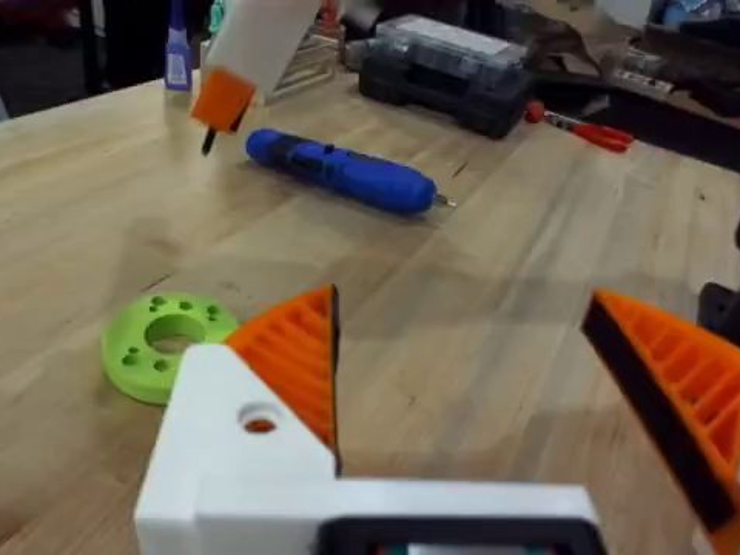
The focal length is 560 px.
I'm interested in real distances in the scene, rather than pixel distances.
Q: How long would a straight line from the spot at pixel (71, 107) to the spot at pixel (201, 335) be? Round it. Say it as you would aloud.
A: Forty-four centimetres.
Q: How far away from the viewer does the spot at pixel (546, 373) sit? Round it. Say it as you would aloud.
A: Forty-three centimetres.
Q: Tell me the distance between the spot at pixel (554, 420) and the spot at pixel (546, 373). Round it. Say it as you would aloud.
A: Four centimetres.
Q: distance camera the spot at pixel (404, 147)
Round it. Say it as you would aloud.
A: Seventy-two centimetres.
